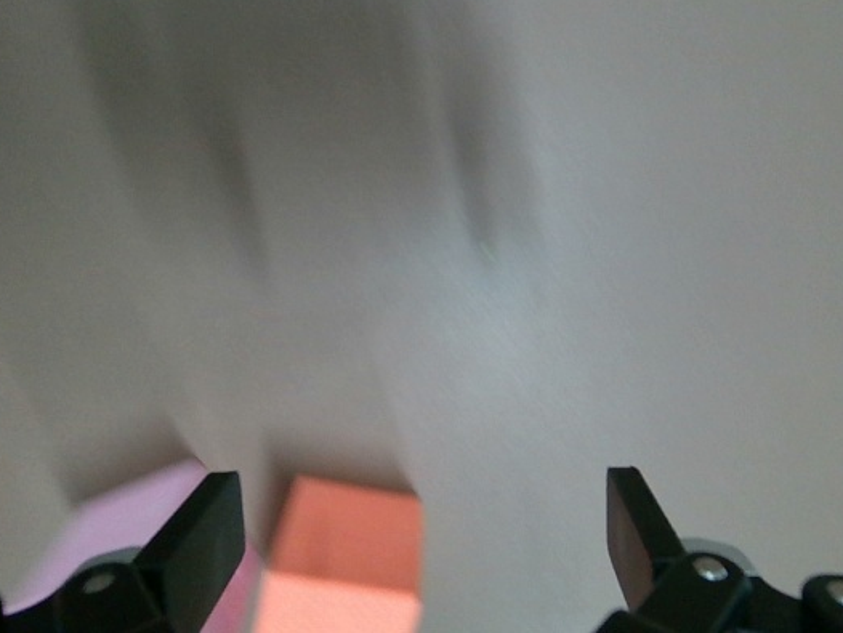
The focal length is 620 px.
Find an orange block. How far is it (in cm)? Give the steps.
Position in the image: (343, 572)
Endpoints: (271, 554), (420, 558)
Apparent size = sqrt((420 - 271)^2 + (558 - 554)^2) = 149 px
Physical size ≈ 6.1 cm
Depth = focal length * physical size / apparent size = 620 * 6.1 / 149 = 25.4 cm
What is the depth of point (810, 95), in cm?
25.8
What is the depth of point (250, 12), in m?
0.235
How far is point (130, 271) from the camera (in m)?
0.255
